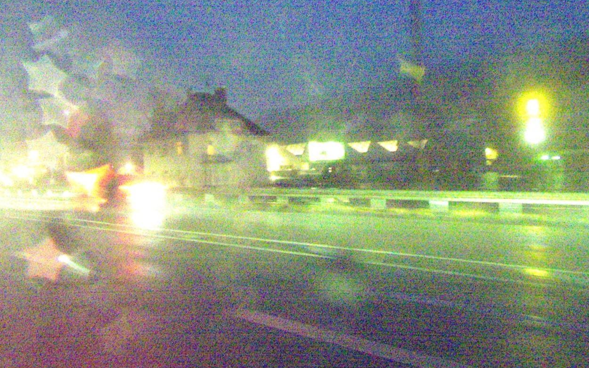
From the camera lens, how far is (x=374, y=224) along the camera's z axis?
42.2 ft

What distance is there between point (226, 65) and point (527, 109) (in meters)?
53.5

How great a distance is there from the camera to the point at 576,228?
12.4 metres

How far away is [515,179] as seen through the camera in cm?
4572

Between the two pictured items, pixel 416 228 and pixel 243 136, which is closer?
pixel 416 228

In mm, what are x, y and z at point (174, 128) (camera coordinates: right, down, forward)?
(-16102, -7144, 61491)

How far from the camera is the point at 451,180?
1773 inches

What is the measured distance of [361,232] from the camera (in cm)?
1114

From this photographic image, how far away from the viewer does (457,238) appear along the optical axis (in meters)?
10.1

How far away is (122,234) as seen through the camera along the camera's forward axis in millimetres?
11489

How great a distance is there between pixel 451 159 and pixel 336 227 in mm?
37013

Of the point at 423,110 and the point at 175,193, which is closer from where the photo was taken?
the point at 175,193

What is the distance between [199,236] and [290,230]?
230cm

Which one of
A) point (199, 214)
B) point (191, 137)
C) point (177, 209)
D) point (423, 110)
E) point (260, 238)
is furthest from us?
point (191, 137)

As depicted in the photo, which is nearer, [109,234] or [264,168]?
[109,234]

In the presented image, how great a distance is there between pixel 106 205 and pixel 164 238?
25.9 feet

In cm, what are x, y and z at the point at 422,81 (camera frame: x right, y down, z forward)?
(625, -491, 2330)

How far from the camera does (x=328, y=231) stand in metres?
11.5

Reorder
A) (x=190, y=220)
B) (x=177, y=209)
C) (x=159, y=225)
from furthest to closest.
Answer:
(x=177, y=209) > (x=190, y=220) > (x=159, y=225)

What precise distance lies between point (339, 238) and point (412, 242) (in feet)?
4.94

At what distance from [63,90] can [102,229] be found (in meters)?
10.4

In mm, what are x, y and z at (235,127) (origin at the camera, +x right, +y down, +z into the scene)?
(-8176, -7489, 63782)

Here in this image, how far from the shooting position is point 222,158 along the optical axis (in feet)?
193
